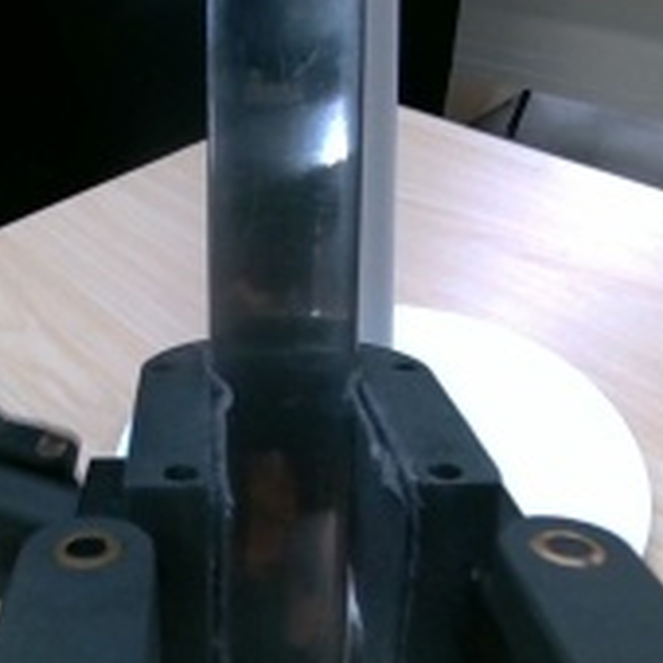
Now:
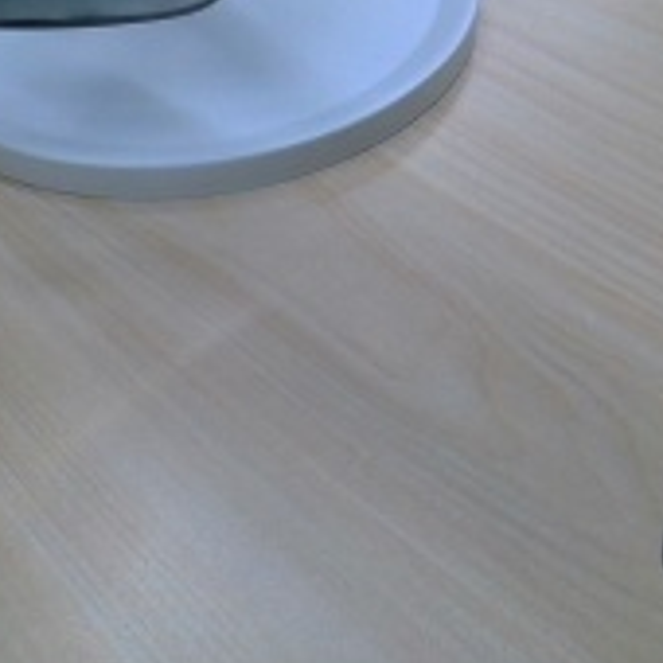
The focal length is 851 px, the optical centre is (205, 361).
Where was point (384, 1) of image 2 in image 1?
[560, 495]
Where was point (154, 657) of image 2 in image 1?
out of view
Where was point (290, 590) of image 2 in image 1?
out of view
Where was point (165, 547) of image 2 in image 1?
out of view
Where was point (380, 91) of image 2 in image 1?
hidden
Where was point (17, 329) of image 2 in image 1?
out of view
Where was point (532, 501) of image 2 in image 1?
out of view
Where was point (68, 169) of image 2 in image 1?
out of view
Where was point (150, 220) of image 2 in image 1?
out of view
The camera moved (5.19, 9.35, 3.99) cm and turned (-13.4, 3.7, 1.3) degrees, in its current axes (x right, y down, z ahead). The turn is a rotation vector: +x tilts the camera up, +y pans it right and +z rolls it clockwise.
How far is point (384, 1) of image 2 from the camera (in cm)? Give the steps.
Same point in image 1: (560, 495)
Lens distortion: small
Without the rotation = (560, 495) rotated by (13.4, -3.7, -1.3) degrees = (495, 287)
Parallax in y = 287 − 1 = 286 px
Pixels from centre = 287 − 361 = -74 px
Depth = (focal length × move down − pixels from centre × move ahead) ÷ parallax = (851 × 9.35 − (-74) × 3.99) ÷ 286 = (7956.85 − (-295.26)) ÷ 286 = 8252.11 ÷ 286 = 28.9 cm
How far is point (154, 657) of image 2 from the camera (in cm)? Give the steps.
Same point in image 1: out of view, so can't triangulate
Depth by eye ≈ 16.8 cm
